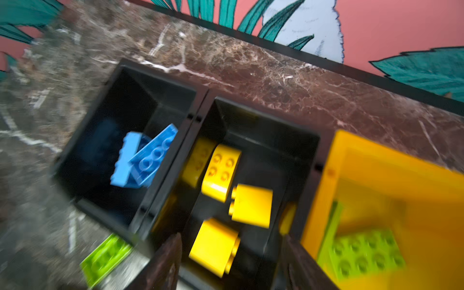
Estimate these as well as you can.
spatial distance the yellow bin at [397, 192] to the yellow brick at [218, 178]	7 in
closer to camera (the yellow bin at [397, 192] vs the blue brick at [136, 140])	The yellow bin
